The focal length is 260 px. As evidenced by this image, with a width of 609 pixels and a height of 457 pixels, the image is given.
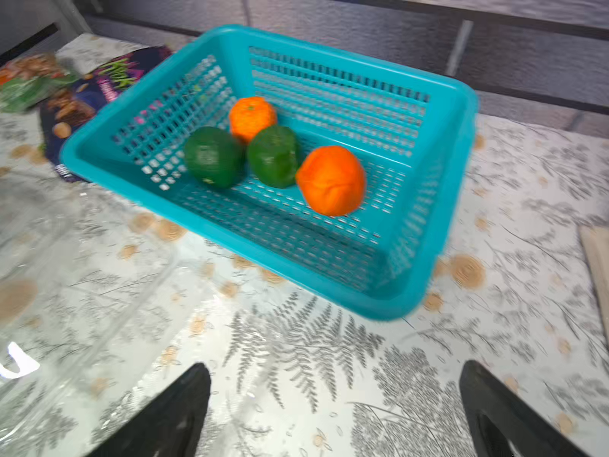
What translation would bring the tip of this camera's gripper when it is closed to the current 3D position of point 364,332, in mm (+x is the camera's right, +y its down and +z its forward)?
(52, 48, 161)

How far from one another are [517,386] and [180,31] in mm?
758

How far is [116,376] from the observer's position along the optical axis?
26.6cm

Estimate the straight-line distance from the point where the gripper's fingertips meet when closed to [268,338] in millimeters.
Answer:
185

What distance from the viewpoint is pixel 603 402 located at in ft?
0.657

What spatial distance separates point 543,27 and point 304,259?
1.400 feet

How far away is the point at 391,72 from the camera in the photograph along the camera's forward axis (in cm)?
28.7

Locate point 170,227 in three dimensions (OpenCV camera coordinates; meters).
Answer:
(-0.168, 0.000, 0.345)

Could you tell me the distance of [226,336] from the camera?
0.271 m

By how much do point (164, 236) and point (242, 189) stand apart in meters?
0.109

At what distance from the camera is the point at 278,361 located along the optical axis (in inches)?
9.97

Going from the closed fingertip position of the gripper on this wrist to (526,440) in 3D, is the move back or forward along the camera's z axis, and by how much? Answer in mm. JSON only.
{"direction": "back", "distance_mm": 35}

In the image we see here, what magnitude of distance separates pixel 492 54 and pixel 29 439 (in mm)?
673

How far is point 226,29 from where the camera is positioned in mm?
360

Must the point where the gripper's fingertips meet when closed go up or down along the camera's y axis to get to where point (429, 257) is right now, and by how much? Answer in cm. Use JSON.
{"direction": "up", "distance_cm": 3.2}

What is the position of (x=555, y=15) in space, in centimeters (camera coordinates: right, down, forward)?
(32.4, -25.7, 29.8)

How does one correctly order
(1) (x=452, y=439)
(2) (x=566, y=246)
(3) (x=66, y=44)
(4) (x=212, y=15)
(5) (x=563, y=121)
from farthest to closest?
1. (3) (x=66, y=44)
2. (4) (x=212, y=15)
3. (5) (x=563, y=121)
4. (2) (x=566, y=246)
5. (1) (x=452, y=439)

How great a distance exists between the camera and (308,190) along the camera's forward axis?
287 millimetres

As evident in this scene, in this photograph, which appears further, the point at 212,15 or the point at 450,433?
the point at 212,15

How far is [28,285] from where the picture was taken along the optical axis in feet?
1.072

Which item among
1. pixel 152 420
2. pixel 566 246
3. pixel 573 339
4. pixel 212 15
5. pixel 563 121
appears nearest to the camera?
pixel 152 420

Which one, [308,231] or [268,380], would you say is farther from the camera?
[308,231]

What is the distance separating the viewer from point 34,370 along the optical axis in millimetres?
279

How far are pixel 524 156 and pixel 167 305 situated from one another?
503mm

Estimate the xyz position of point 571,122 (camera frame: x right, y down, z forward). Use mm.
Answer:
(432, -160, 369)

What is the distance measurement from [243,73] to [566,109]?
1.651 ft

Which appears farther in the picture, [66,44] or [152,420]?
[66,44]
